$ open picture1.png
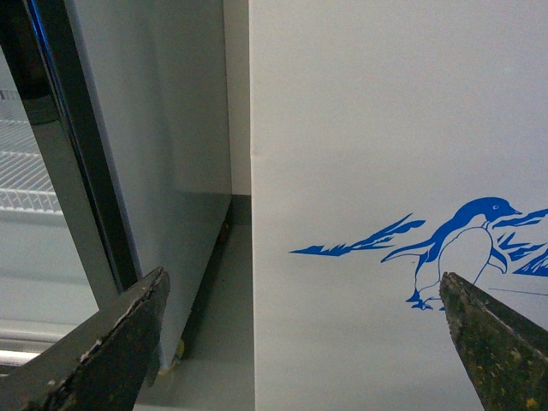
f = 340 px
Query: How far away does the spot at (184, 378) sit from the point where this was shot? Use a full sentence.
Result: Seen from the camera, the spot at (184, 378) lies at a depth of 645 mm.
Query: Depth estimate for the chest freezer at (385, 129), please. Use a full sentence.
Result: Looking through the camera, the chest freezer at (385, 129) is about 242 mm away.
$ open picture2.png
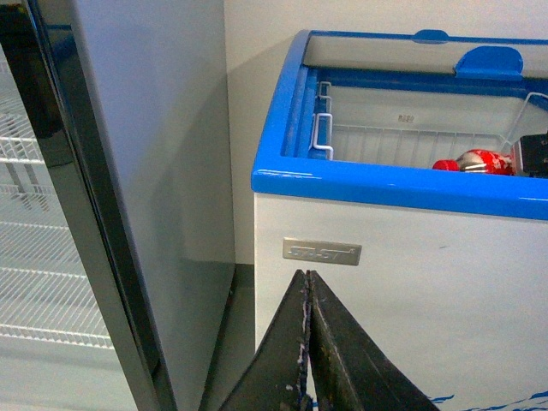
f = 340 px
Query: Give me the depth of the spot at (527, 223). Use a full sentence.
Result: Measured from the camera, the spot at (527, 223) is 281 mm away.
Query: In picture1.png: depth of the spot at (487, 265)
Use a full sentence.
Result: Looking through the camera, the spot at (487, 265) is about 302 mm away.
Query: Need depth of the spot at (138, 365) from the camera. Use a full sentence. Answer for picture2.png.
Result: As far as I can tell, the spot at (138, 365) is 494 mm from the camera.
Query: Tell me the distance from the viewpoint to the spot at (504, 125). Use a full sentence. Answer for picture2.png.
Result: From the lens, the spot at (504, 125) is about 710 mm away.
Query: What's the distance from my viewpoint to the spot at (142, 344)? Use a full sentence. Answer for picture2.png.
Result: From where the picture was taken, the spot at (142, 344) is about 482 mm away.
